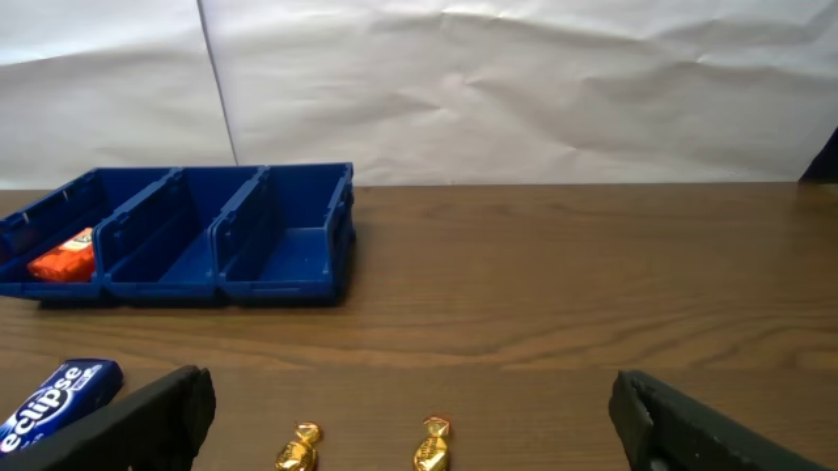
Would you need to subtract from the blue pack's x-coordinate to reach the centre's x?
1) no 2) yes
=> 1) no
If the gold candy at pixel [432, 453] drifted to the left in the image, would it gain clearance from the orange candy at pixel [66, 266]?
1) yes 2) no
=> 2) no
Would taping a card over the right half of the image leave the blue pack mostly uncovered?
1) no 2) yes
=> 2) yes
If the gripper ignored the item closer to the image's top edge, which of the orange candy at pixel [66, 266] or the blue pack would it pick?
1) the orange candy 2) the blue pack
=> 2) the blue pack
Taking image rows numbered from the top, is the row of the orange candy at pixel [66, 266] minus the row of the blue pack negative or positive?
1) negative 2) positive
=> 1) negative
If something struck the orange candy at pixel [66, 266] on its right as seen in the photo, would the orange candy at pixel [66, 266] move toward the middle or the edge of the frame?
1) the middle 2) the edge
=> 2) the edge
